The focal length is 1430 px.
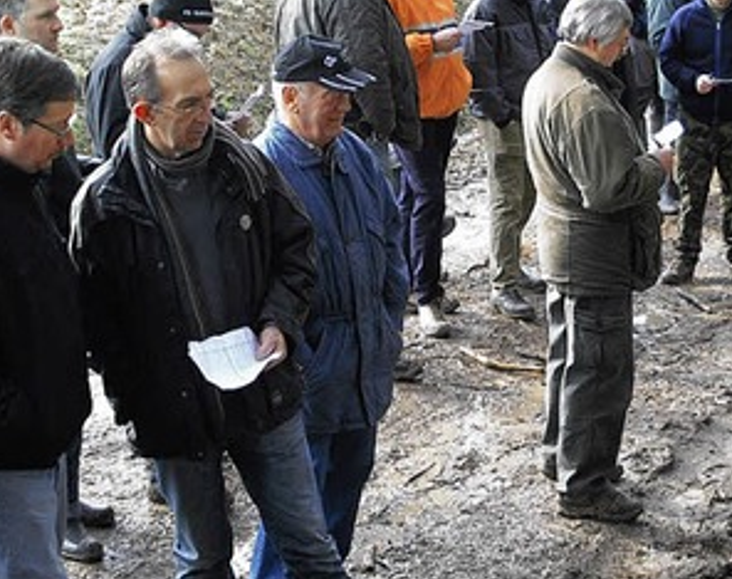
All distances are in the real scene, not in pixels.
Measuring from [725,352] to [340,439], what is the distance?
11.6 ft

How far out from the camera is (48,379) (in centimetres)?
419

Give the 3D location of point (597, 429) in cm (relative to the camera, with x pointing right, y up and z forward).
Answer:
(101, -61, 620)

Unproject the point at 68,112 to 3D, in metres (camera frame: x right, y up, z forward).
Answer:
(-0.85, 0.50, 4.18)

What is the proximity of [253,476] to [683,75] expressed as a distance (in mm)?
5594

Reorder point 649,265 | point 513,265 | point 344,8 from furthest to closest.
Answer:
point 513,265 → point 344,8 → point 649,265

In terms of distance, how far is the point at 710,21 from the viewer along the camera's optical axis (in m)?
9.40

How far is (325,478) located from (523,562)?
3.40 ft

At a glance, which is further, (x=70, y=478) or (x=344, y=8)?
(x=344, y=8)

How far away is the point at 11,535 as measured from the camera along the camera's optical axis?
4.23m

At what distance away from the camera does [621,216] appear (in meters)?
6.05

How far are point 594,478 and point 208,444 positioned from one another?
87.8 inches

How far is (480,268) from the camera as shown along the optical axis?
378 inches

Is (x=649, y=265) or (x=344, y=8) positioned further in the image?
(x=344, y=8)

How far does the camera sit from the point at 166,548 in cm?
608

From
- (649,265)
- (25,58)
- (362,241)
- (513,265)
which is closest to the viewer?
(25,58)

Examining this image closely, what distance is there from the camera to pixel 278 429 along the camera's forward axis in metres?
4.71

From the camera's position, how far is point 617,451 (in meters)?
6.26

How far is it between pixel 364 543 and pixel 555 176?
1770 mm

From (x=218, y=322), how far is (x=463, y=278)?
4925 mm

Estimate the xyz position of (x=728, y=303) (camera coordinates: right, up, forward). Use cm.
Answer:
(231, -9, 898)

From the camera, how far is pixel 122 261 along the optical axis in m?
4.53

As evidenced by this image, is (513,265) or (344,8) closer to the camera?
(344,8)
